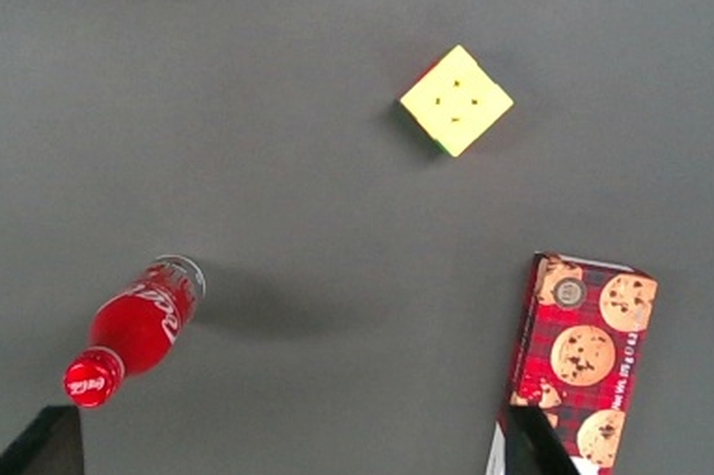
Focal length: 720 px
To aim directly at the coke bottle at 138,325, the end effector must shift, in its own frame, down.
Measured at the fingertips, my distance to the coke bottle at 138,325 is 13 in.
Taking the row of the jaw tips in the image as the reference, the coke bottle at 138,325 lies above it.
